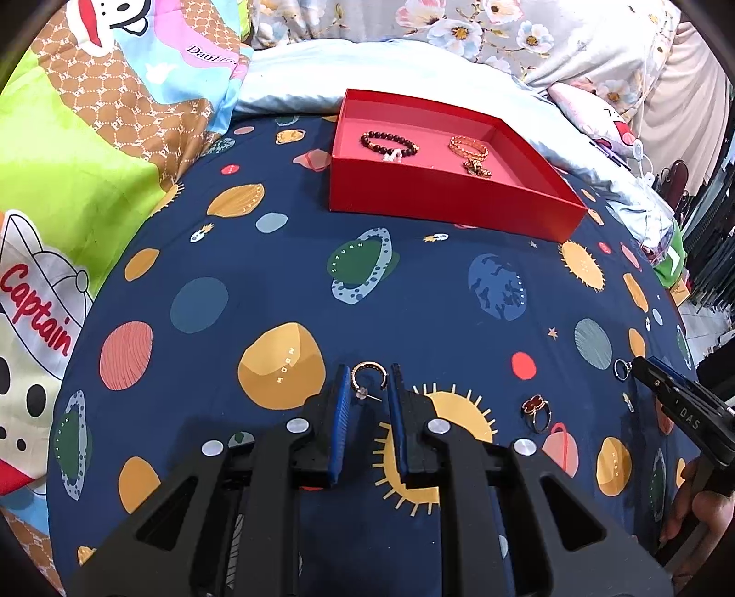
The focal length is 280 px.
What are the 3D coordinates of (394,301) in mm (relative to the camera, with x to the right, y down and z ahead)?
(16, 2, 172)

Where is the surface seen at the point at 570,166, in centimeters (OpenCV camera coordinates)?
(38.5, -25.1, 39.1)

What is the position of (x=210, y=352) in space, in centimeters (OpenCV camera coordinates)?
(-8.6, 2.9, 13.7)

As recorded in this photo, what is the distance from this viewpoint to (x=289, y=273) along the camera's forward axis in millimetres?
175

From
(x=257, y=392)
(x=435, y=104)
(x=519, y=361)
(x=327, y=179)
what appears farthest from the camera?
(x=435, y=104)

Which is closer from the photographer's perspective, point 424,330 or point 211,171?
point 424,330

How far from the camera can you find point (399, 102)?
32.9cm

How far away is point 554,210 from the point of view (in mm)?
205

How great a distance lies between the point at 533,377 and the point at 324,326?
0.135 m

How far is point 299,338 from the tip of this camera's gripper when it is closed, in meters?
0.043

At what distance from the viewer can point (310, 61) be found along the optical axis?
488mm

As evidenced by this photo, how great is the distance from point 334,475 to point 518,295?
18.1 centimetres

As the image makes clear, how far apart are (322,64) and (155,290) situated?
613mm

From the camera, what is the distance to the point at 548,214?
21.0 centimetres

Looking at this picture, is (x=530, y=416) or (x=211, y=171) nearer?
(x=530, y=416)

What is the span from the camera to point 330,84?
1.149 ft

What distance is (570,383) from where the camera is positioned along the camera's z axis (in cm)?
15.3

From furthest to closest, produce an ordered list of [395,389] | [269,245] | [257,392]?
[269,245], [257,392], [395,389]

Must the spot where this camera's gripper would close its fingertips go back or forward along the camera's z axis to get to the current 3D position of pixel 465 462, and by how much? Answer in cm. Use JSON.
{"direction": "back", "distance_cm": 7.0}

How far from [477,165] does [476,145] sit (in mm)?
95

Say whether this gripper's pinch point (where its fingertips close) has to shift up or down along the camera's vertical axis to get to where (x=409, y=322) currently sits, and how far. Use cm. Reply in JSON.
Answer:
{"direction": "up", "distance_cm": 2.1}

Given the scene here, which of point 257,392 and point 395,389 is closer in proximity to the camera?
point 395,389

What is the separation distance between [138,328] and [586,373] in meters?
0.312

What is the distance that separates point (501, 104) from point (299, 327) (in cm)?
68.4

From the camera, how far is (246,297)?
16.0 cm

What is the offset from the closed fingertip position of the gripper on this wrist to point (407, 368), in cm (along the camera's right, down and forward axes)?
(2.1, 0.3, 1.8)

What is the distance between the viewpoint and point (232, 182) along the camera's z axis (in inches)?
9.17
